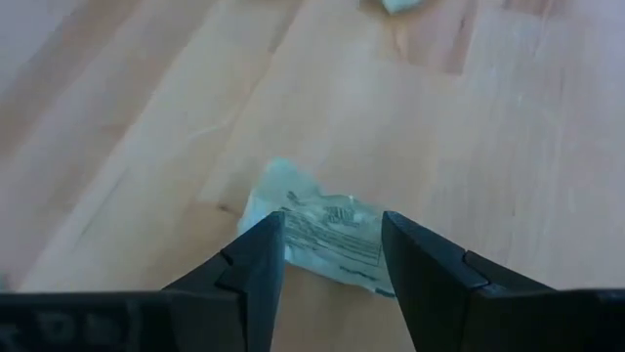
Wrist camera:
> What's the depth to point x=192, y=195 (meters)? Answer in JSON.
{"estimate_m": 0.129}
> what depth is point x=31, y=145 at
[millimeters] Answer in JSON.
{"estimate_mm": 143}
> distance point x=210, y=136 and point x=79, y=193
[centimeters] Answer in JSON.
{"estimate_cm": 5.9}
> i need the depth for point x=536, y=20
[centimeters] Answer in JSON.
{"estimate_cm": 15.7}
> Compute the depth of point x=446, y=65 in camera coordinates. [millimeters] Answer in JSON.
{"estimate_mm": 148}
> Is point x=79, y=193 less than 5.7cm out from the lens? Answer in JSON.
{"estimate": false}
